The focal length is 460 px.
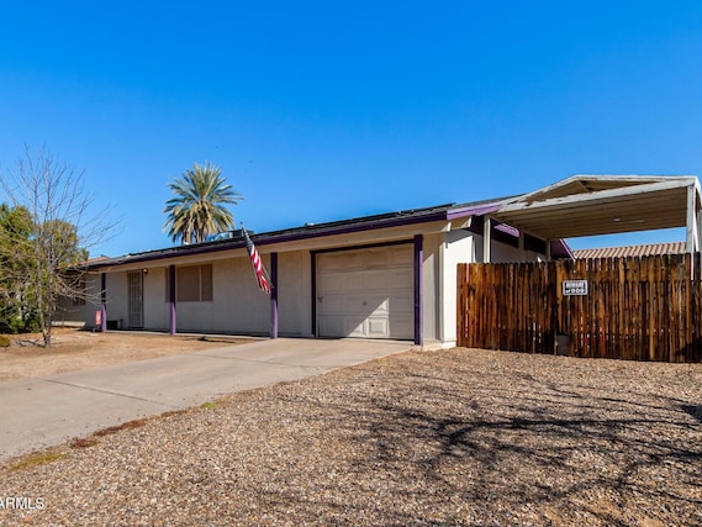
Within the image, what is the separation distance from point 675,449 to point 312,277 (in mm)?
9793

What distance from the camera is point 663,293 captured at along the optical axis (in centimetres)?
820

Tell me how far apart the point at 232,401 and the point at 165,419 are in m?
0.87

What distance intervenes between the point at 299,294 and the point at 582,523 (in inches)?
424

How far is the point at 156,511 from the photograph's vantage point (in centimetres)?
280

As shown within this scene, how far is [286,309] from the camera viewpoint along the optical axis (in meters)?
13.2

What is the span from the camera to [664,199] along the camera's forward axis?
977 centimetres

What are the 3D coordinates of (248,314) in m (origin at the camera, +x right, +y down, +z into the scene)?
(-3.24, 1.60, 14.50)

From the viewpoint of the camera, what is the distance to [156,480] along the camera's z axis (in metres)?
3.26

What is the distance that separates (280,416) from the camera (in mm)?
4809

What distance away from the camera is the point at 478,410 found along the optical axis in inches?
190

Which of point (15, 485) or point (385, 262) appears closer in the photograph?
point (15, 485)

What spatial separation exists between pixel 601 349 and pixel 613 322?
1.87ft

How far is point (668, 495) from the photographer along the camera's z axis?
2.84m

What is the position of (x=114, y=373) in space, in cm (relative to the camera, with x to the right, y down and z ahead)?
(-402, 186, 779)

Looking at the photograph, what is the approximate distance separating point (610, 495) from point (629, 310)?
6678 mm

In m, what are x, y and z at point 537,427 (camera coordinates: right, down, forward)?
(1.71, 1.50, 4.20)

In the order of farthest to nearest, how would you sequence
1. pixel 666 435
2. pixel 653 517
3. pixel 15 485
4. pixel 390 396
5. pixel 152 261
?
1. pixel 152 261
2. pixel 390 396
3. pixel 666 435
4. pixel 15 485
5. pixel 653 517

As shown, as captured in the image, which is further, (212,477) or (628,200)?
(628,200)

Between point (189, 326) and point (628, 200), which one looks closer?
point (628, 200)

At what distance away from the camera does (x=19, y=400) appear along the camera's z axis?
5950 millimetres

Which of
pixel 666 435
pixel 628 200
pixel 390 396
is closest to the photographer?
pixel 666 435

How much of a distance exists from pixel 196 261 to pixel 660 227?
13870mm
